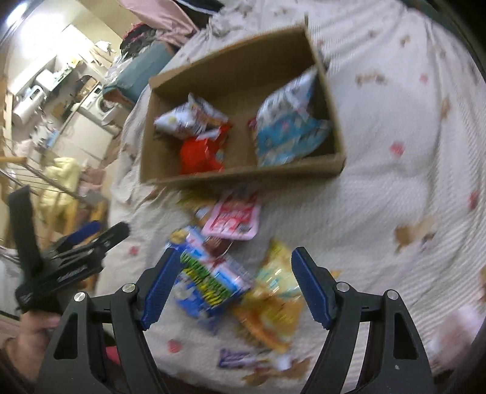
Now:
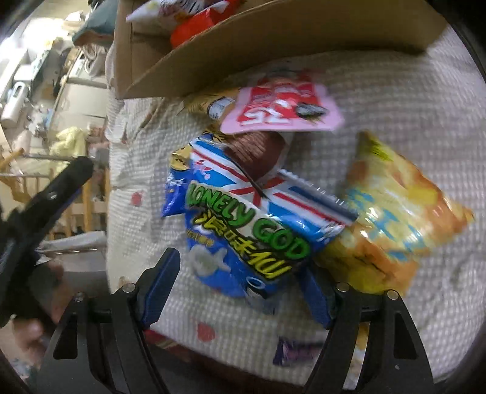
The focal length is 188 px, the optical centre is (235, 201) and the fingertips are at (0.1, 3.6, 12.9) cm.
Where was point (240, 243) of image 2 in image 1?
[201, 285]
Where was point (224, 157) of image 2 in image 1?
[201, 243]
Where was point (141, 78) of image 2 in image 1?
[162, 182]
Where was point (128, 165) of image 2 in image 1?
[132, 226]
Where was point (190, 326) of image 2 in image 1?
[164, 342]
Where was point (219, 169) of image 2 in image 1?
[198, 249]
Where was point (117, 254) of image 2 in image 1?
[107, 286]
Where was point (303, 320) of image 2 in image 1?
[235, 337]
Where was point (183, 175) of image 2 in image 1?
[176, 246]
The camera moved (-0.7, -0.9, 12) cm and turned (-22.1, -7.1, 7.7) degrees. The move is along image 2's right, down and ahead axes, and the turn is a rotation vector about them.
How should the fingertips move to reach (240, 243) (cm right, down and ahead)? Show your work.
Match in image 1: (201, 285)
Lens distortion: too large to triangulate
Depth ≈ 9.8 cm
Right of the camera = (x - centre x) * depth / focal length = (240 - 235) * 9.8 / 188 = 0.3 cm
Down from the camera = (y - centre y) * depth / focal length = (243 - 201) * 9.8 / 188 = 2.2 cm
Offset = (right, down, depth) - fingertips = (0.3, 2.2, 9.8) - (0.1, 3.6, 12.9) = (0.2, -1.4, -3.1) cm
Is that point where the fingertips would close? no
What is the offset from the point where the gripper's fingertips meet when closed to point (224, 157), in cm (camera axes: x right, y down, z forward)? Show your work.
Match in image 1: (201, 243)
Lens distortion: too large to triangulate
Depth ≈ 11.0 cm
Right of the camera = (x - centre x) * depth / focal length = (224 - 235) * 11.0 / 188 = -0.6 cm
Down from the camera = (y - centre y) * depth / focal length = (157 - 201) * 11.0 / 188 = -2.6 cm
Offset = (right, down, depth) - fingertips = (-0.6, -2.6, 11.0) - (0.1, 3.6, 12.9) = (-0.7, -6.2, -1.9) cm
Is that point where the fingertips would close? no
